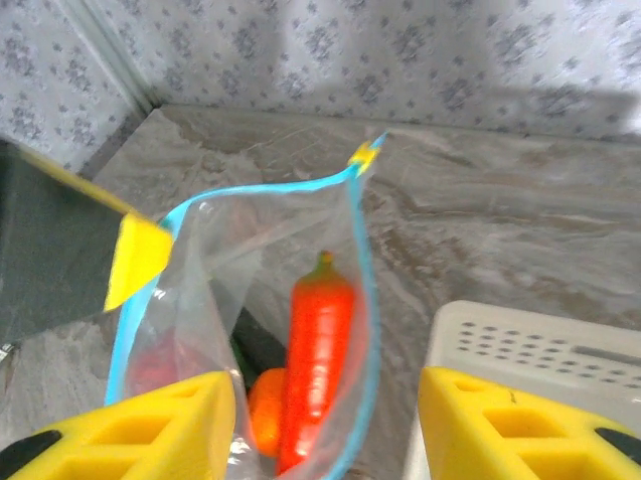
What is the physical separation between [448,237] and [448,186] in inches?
2.85

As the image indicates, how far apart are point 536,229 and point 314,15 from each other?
0.36m

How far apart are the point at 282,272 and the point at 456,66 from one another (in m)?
0.32

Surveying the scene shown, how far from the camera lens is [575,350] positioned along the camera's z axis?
271 millimetres

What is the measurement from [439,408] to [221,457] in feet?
0.16

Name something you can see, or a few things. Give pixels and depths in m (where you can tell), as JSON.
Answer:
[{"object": "red pepper", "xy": [319, 350], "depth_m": 0.236}, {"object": "bag", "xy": [201, 331]}]

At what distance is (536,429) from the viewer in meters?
0.07

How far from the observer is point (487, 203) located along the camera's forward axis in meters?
0.43

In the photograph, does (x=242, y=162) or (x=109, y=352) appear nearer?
(x=109, y=352)

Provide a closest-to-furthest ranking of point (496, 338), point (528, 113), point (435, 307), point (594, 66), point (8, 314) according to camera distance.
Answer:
point (8, 314), point (496, 338), point (435, 307), point (594, 66), point (528, 113)

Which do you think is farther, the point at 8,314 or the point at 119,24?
the point at 119,24

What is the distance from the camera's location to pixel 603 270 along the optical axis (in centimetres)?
36.0

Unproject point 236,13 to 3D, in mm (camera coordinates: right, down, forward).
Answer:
(-110, -299, 516)

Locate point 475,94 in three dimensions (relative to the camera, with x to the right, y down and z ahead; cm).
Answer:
(19.1, -18.0, 48.0)

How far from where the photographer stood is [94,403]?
0.39 meters

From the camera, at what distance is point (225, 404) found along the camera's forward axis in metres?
0.09

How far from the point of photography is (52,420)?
390mm

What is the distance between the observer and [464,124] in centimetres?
52.1
